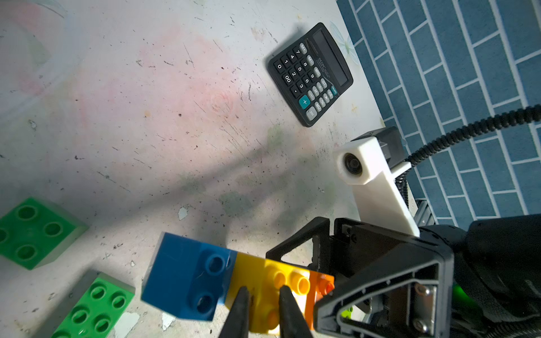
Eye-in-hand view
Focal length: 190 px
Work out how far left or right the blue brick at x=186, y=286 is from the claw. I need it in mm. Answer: Maybe 36 mm left.
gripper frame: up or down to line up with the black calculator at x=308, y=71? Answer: Shift up.
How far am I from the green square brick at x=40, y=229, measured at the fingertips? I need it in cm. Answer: 14.7 cm from the fingertips.
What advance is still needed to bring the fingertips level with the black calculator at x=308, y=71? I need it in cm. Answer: About 30.9 cm, forward only.
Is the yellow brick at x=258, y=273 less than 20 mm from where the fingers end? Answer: Yes
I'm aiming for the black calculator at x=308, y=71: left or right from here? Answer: Right, as far as I can tell.
